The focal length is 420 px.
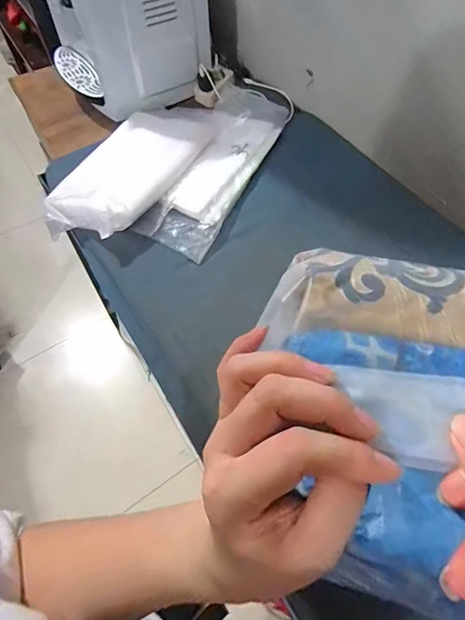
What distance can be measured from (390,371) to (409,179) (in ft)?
2.291

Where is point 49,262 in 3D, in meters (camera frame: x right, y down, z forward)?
(-0.847, -0.234, 2.008)

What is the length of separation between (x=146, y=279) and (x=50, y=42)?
3.522 feet

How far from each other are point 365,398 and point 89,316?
5.063 ft

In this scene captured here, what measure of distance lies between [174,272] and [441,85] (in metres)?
0.566

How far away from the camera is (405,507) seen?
0.647ft

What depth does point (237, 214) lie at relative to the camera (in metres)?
0.816

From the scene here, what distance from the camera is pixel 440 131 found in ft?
2.286

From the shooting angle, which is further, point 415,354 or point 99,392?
point 99,392

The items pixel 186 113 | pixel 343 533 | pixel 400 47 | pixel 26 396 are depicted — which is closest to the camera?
pixel 343 533

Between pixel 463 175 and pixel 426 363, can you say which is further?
pixel 463 175

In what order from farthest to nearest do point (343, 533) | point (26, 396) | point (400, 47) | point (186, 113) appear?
point (26, 396), point (186, 113), point (400, 47), point (343, 533)

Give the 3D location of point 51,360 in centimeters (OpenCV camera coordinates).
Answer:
(-62.8, 16.3, 156.5)

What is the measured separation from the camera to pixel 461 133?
2.187 ft

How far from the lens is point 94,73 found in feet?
3.210

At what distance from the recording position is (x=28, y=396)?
5.066 feet

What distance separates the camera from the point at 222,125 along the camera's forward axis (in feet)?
2.954

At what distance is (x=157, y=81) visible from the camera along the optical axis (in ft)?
3.533

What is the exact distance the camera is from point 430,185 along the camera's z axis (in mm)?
758

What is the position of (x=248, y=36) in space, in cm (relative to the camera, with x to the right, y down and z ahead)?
(4.4, -76.4, 108.6)

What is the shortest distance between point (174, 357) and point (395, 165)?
0.567 metres

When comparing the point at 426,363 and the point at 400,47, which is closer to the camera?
the point at 426,363

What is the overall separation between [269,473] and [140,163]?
798 millimetres
